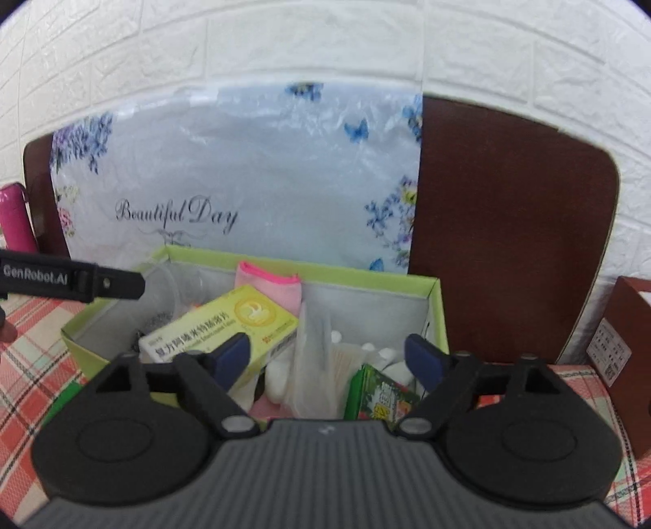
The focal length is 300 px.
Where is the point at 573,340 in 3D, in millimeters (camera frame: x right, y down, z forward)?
(298, 92, 266)

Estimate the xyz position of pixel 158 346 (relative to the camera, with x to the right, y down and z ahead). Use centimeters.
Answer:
(-11.5, 5.6, 17.7)

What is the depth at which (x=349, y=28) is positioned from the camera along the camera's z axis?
0.195 m

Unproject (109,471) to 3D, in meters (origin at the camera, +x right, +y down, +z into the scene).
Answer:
(-0.039, 0.037, 0.034)

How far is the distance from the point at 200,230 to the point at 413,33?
266mm

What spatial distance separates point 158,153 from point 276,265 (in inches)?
6.45

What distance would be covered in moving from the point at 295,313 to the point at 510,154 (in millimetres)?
227

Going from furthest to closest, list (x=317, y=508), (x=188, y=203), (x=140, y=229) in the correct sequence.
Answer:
(x=140, y=229) → (x=188, y=203) → (x=317, y=508)

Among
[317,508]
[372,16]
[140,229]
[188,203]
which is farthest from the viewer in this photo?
[140,229]

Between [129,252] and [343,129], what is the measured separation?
11.19 inches

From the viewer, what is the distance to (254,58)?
0.720 ft

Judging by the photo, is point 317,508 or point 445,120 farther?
point 445,120

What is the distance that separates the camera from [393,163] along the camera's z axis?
0.721ft

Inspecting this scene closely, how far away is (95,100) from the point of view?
0.841 ft

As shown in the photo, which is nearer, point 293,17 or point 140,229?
point 293,17

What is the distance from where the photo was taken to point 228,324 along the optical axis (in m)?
0.220

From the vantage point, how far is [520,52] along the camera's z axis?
170mm

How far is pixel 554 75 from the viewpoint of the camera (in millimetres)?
169

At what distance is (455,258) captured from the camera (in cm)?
24.2

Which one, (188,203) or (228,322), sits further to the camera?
(188,203)

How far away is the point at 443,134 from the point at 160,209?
27.5cm

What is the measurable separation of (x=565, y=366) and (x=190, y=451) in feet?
1.221

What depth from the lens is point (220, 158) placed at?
0.242 m
